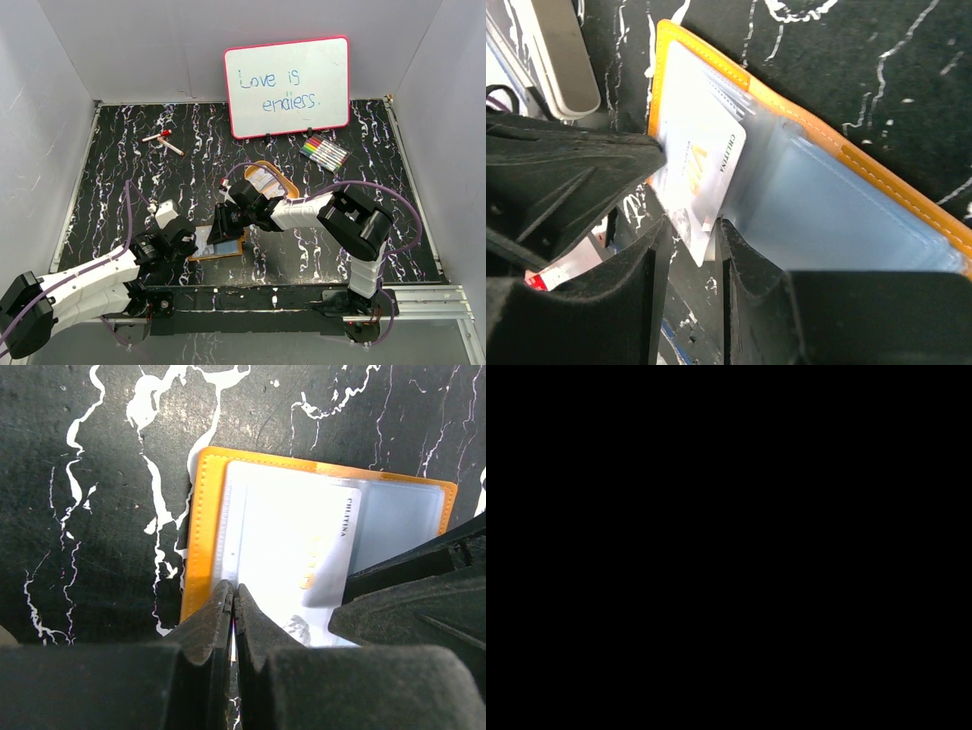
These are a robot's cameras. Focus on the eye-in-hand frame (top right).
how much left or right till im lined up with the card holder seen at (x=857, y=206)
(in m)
0.053 metres to the right, roughly.
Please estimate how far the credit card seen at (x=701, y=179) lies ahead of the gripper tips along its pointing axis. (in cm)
Something like 1.4 centimetres.
